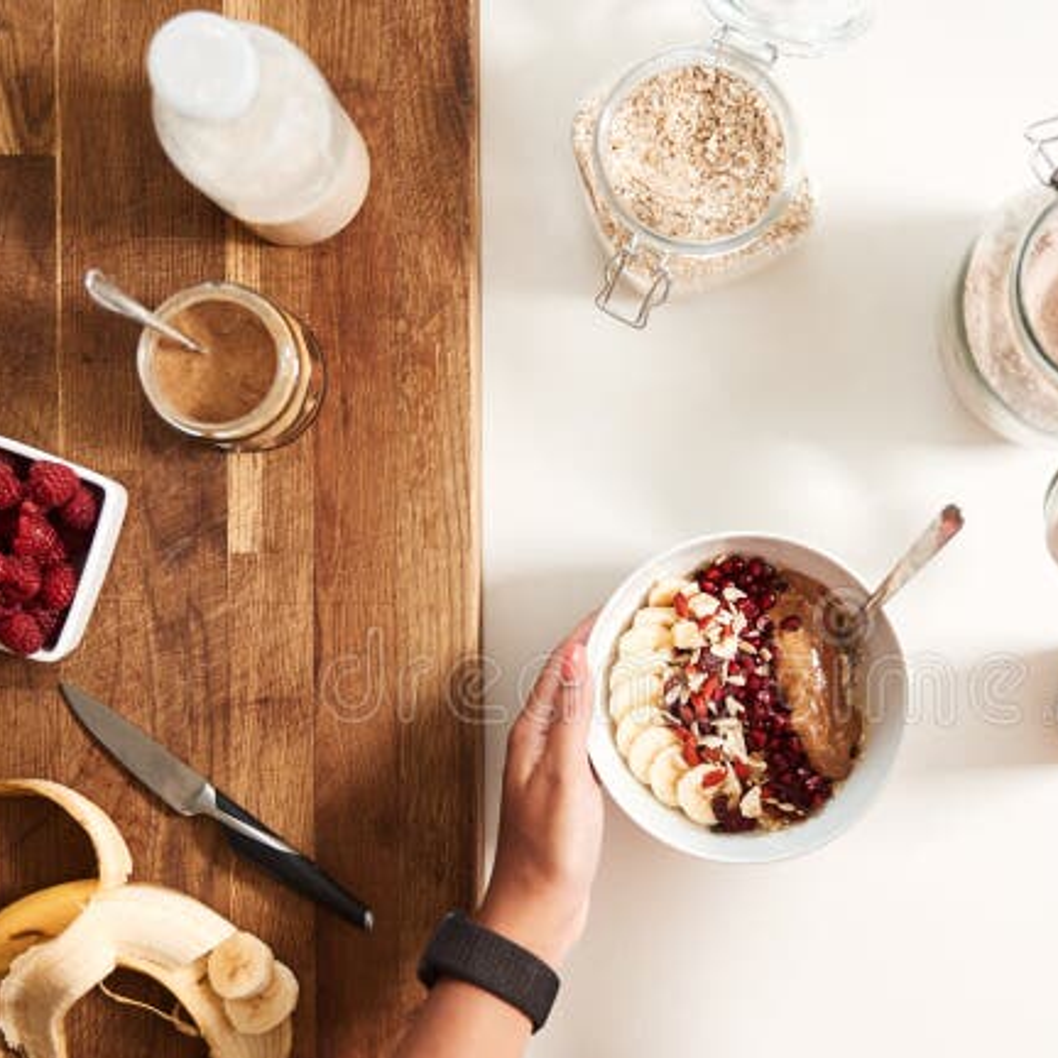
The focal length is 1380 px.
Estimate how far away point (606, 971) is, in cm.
71.3
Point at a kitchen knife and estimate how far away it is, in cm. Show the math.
Pixel: (209, 806)
Edges: (60, 689), (368, 926)
Size in the image = √((368 − 60)² + (926 − 689)²) = 389 px
Real size ≈ 19.8 cm
Depth = focal length × real size / size in the image = 1380 × 19.8 / 389 = 70.2 cm
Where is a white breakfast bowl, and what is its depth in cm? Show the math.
Pixel: (870, 689)
Edges: (650, 559), (838, 836)
Size in the image = √((838 − 650)² + (836 − 559)²) = 335 px
Real size ≈ 16.0 cm
Depth = focal length × real size / size in the image = 1380 × 16.0 / 335 = 65.9 cm
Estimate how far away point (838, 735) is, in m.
0.673
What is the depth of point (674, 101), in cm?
65.8
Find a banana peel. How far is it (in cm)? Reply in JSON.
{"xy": [94, 934], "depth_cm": 67.5}
